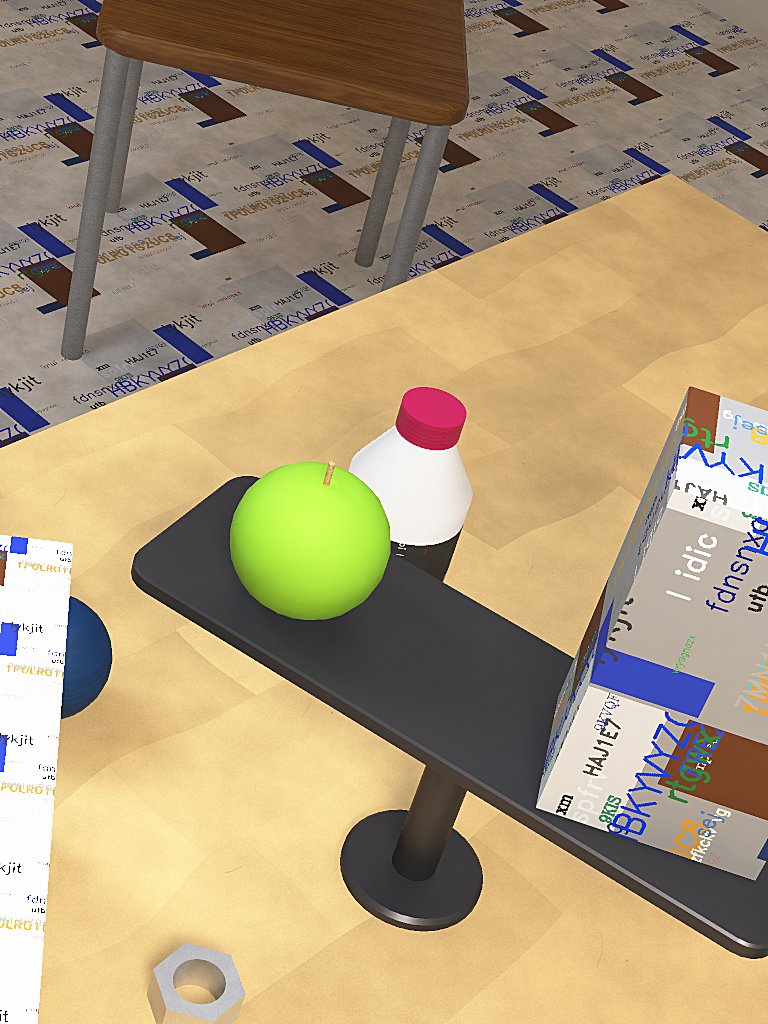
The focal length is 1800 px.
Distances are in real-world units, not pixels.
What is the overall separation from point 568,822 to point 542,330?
1.785ft

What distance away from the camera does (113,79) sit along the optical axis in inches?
81.37

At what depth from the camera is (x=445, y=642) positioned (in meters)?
0.727

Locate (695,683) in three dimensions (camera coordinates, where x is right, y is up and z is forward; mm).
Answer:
(107, -59, 617)

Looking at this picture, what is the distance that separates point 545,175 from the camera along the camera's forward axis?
302.7 cm

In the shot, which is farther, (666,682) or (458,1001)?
(458,1001)

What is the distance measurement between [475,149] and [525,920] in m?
2.397

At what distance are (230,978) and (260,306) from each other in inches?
73.85

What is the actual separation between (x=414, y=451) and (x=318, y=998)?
0.242 meters

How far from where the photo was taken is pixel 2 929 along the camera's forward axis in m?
0.525

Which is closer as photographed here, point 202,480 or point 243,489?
point 243,489

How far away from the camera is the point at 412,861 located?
30.07 inches

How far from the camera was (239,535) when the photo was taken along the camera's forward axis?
69.3cm

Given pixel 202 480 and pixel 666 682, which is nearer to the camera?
pixel 666 682

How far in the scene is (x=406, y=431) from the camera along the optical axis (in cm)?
80.6

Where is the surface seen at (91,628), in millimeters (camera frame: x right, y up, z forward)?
(-127, -51, 780)

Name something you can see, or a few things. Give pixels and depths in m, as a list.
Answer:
- box [679, 657]: 0.612 m

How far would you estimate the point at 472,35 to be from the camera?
3.401 m
